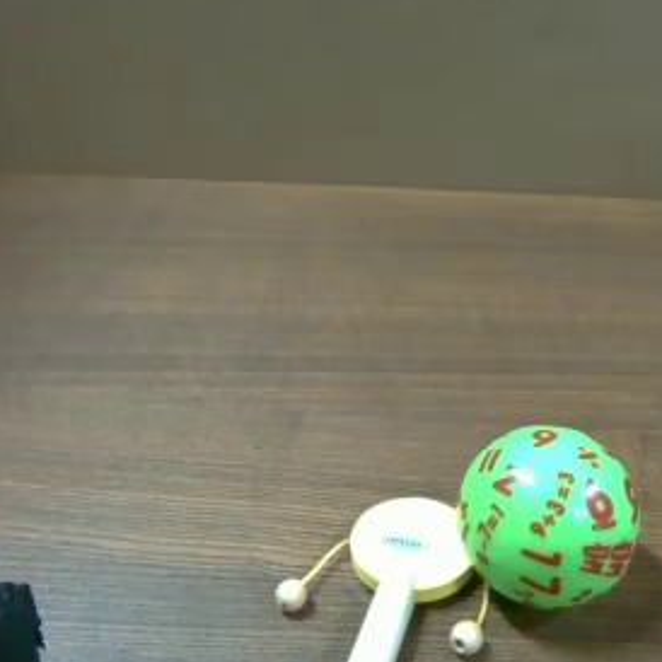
What's the minimum gripper opening that fits around the green ball? Give it in cm. Probably around 6.2cm.
